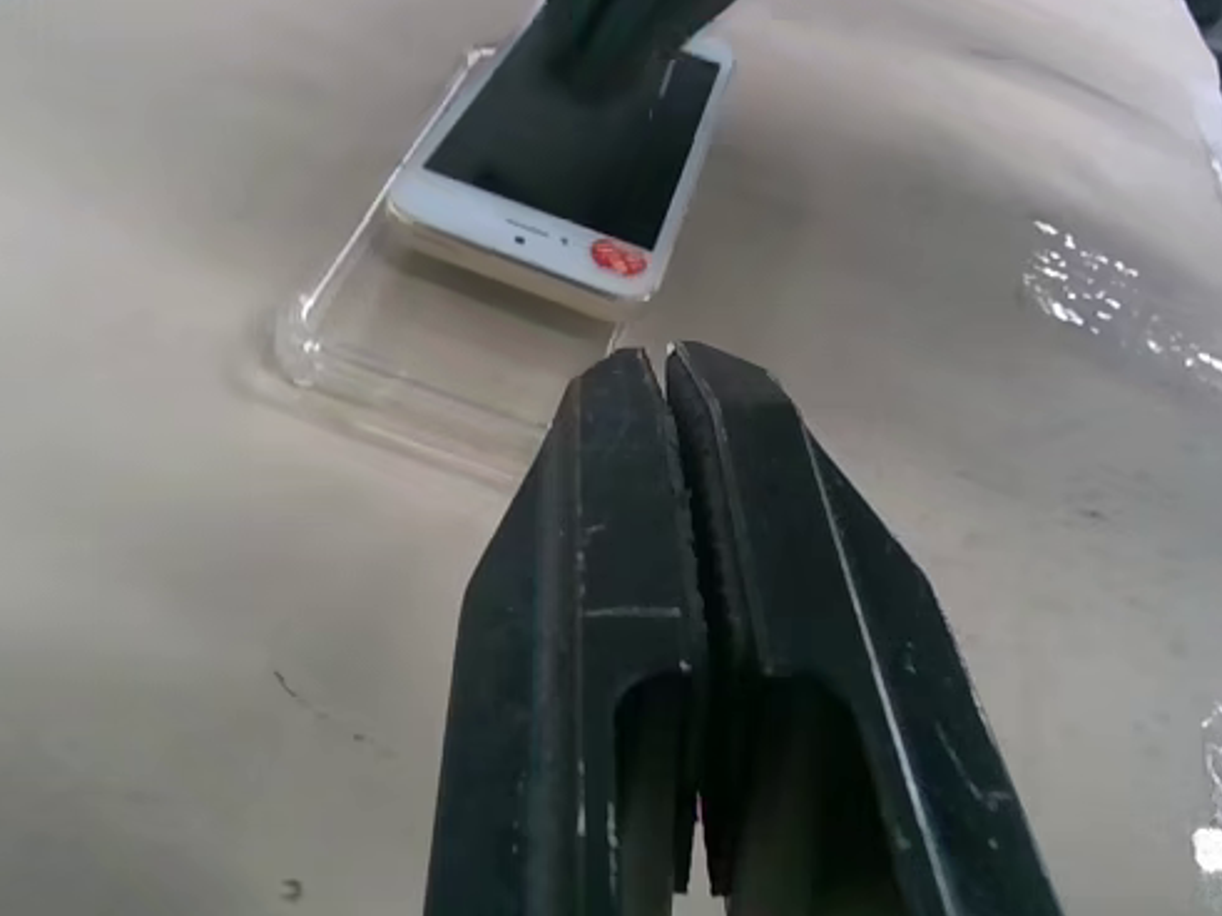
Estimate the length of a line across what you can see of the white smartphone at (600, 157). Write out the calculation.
True span: about 5.8 cm
Edge pixels: (446, 103), (693, 191)
Apparent span = sqrt((693 - 446)^2 + (191 - 103)^2) = 262 px
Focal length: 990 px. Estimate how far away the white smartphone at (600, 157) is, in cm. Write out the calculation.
Depth = focal length * true span / apparent span = 990 * 5.8 / 262 = 21.9 cm
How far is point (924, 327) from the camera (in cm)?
22.8
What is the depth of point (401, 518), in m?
0.152
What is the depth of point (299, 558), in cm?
14.2
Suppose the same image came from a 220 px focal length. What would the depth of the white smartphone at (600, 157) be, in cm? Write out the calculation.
Depth = focal length * true span / apparent span = 220 * 5.8 / 262 = 4.9 cm
